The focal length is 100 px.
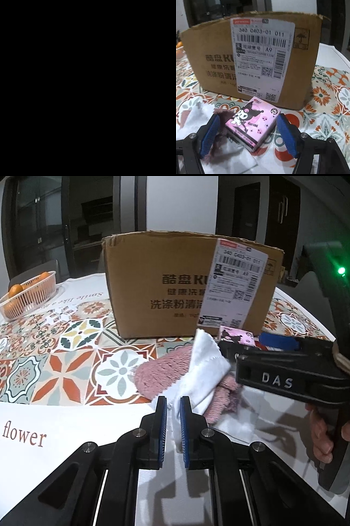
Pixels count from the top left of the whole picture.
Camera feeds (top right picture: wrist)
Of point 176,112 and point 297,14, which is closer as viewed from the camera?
point 297,14

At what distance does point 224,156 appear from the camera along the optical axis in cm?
10.8

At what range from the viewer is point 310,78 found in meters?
0.12

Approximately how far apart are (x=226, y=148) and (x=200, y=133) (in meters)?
0.06

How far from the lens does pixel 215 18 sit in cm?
128.7

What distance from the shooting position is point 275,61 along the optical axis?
4.74 inches

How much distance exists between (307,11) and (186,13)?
2.00 meters

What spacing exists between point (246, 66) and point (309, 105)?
0.14 metres

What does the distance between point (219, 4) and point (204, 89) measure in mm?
1667

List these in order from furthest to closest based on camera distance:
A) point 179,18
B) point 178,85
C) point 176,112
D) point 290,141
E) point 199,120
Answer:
point 179,18
point 178,85
point 176,112
point 199,120
point 290,141

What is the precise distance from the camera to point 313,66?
111 millimetres

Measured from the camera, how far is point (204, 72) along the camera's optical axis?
171mm

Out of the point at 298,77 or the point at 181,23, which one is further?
the point at 181,23

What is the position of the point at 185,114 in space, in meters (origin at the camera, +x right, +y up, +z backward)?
(-0.124, -0.046, -0.125)

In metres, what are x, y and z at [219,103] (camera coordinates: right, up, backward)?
(-0.088, -0.034, -0.190)

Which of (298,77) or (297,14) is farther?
(298,77)

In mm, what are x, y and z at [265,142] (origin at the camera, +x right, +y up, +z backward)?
(5, -80, -133)

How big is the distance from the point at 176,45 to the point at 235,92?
2.24 meters

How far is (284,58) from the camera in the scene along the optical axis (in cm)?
11.5

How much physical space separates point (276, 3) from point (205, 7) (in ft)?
3.98

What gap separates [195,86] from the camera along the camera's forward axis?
0.24 meters

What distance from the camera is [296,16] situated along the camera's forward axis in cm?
7.9

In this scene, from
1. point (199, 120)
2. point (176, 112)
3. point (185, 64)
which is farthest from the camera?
point (185, 64)
